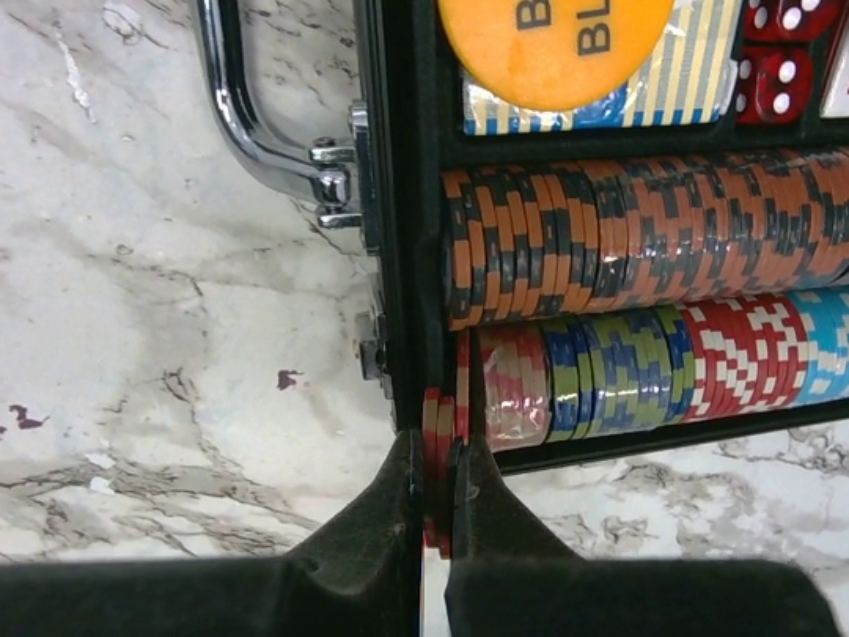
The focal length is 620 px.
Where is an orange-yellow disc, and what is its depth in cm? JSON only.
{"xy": [547, 46], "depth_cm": 12.2}
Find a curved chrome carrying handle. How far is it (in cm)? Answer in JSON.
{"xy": [301, 172], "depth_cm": 13.9}
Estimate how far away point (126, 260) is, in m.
0.168
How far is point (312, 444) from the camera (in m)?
0.219
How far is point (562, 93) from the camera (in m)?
0.127
